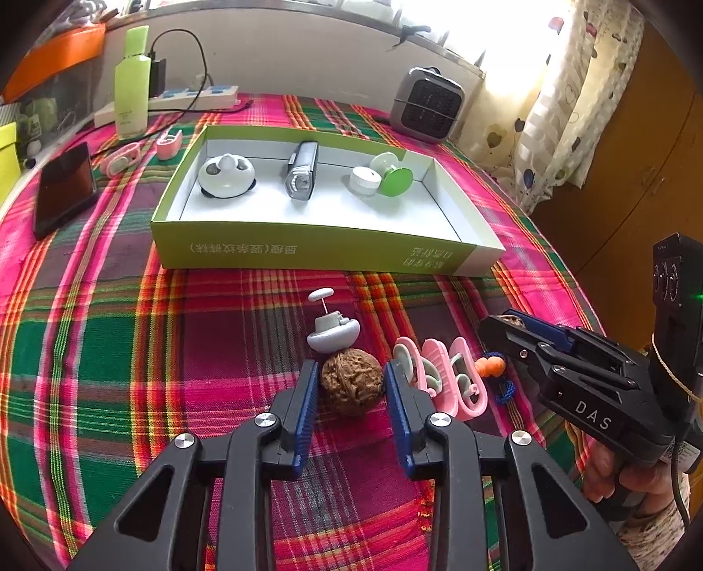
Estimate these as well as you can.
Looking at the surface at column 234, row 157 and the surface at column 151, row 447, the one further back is the surface at column 234, row 157.
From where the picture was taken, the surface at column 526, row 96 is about 19 inches away.
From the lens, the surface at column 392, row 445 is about 4 inches away.
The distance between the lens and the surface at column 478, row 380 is 5 inches.
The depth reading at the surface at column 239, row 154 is 9 inches.
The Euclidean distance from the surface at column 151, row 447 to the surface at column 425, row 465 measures 4 inches.
